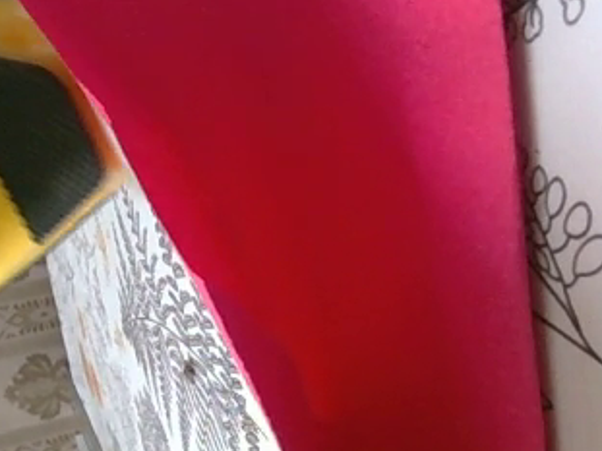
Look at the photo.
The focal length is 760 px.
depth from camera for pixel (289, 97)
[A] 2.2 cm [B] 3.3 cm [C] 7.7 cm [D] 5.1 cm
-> [C]
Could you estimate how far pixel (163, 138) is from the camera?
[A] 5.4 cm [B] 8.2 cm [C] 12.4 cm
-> [B]
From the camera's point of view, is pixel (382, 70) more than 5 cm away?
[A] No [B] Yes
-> [B]
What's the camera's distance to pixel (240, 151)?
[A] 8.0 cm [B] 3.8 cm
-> [A]
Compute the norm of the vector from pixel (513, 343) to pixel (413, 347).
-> 1.2 cm
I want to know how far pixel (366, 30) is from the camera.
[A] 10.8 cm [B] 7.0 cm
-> [B]
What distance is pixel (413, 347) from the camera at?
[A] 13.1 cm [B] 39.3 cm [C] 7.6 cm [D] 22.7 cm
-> [C]
